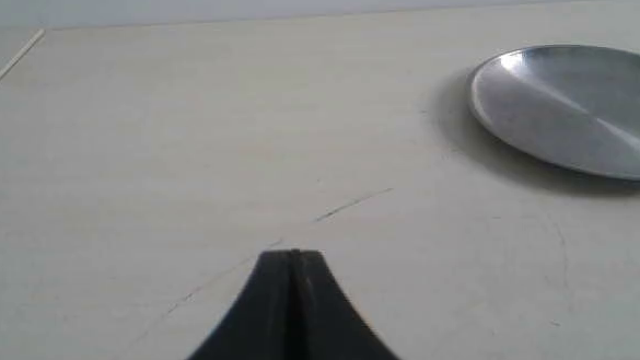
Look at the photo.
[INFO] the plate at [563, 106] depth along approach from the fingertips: 34.5 cm
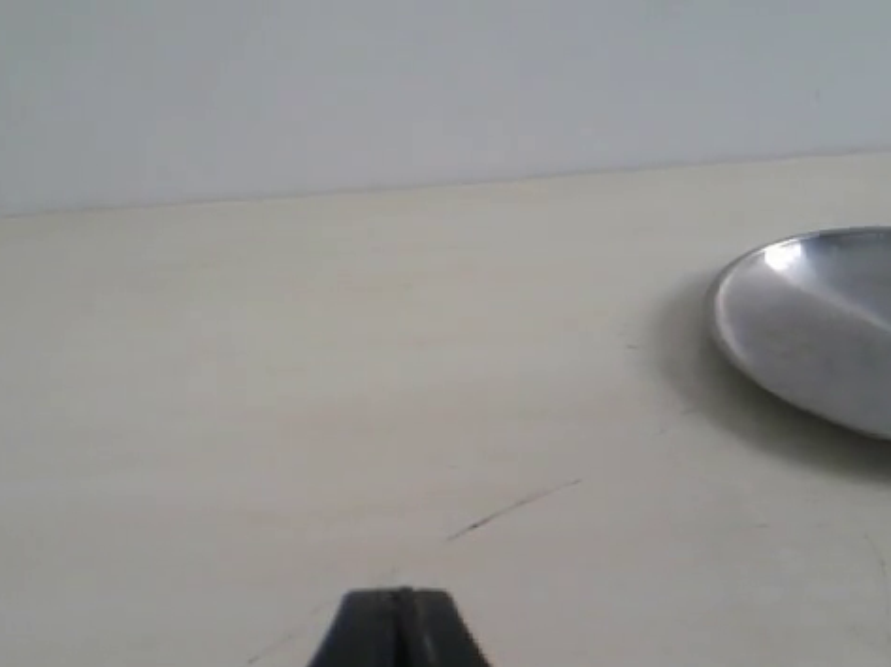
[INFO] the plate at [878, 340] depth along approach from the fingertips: 33.8 cm
